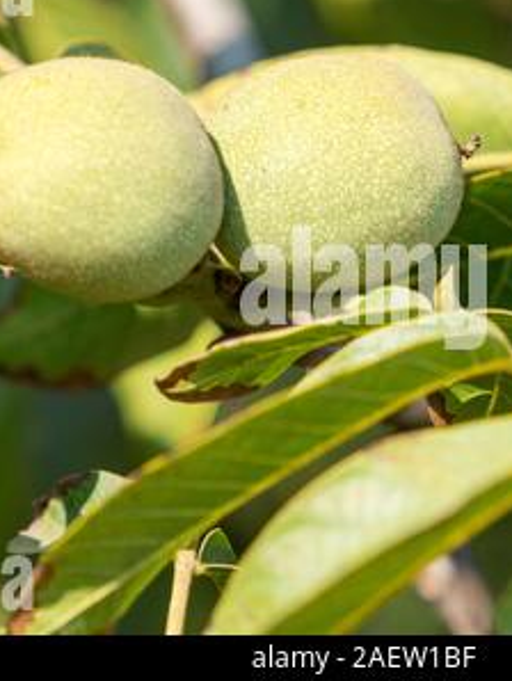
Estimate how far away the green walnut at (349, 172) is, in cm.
44.7
